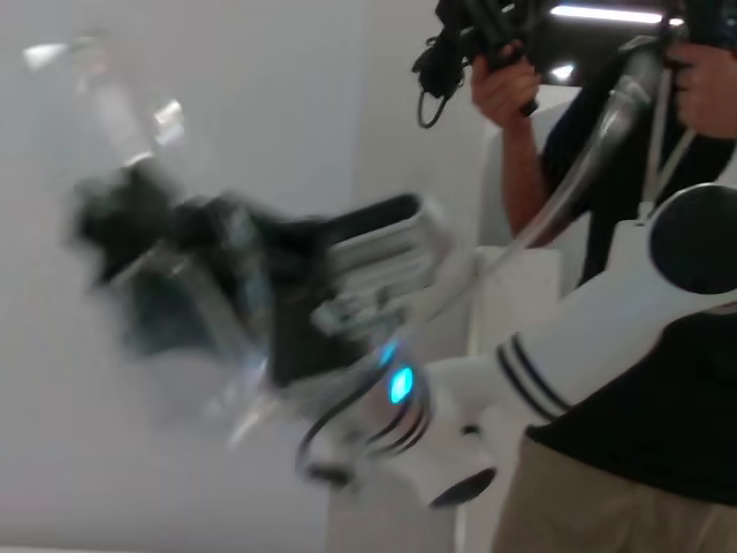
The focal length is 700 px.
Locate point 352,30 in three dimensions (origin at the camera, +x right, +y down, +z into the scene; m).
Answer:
(-0.009, -0.271, 0.766)

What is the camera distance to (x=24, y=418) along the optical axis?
2.144 ft

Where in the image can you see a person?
(622, 173)

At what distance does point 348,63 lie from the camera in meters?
0.766

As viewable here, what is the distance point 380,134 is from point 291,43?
38.61 inches

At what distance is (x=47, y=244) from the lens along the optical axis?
657 millimetres

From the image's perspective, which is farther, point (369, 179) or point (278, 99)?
point (369, 179)

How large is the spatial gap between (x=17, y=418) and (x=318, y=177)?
375mm

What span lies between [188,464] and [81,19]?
438 mm

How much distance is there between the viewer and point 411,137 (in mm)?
1736

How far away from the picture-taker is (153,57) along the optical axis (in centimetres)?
68.4

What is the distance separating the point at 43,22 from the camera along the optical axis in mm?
655

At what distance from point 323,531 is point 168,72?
0.496 m

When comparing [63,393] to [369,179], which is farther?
[369,179]

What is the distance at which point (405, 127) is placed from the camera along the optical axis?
1.730 metres

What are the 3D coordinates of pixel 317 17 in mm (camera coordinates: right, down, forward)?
(-46, -278, 749)

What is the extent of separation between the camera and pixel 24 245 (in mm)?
652
